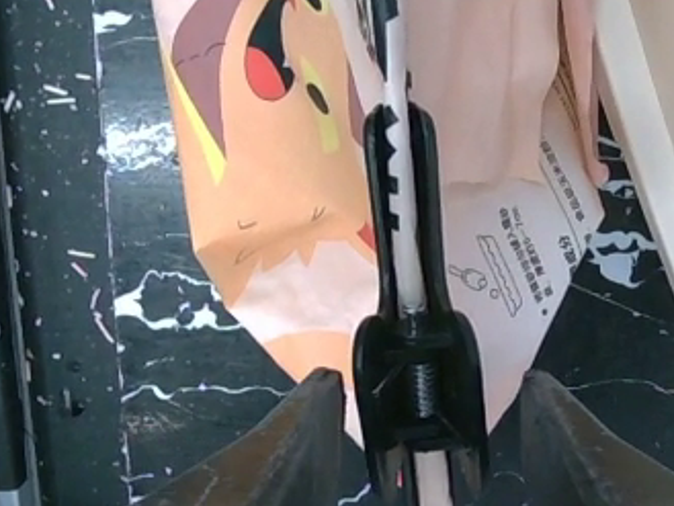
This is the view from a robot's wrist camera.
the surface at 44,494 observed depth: 354mm
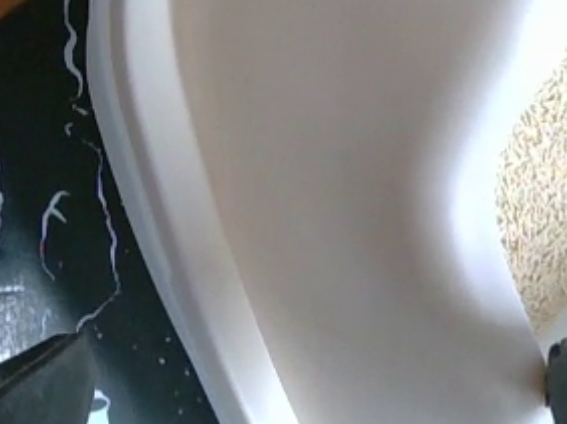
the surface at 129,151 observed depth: 169mm
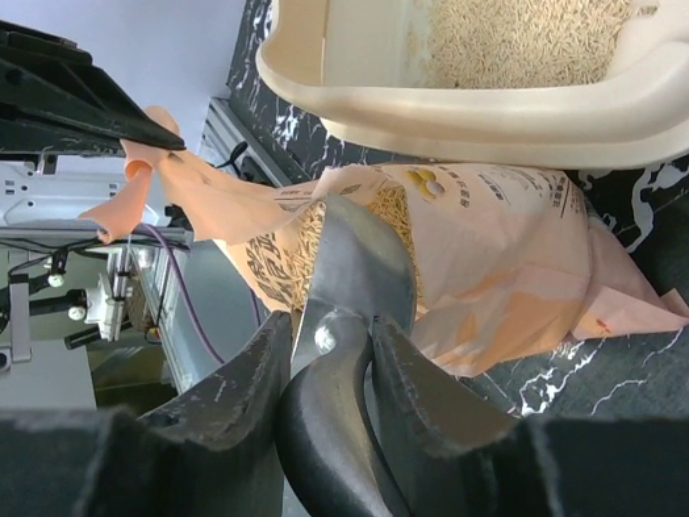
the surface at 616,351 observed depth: 339mm
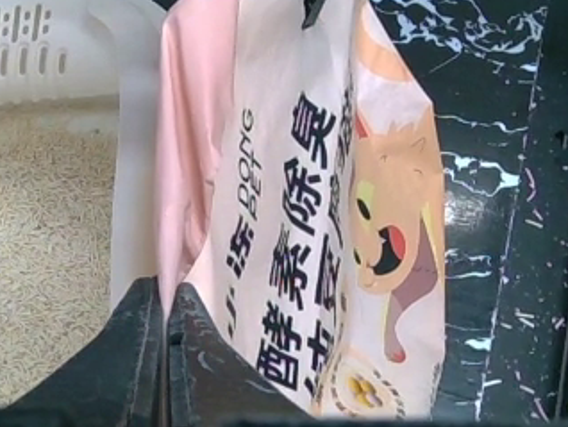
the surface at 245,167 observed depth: 197mm
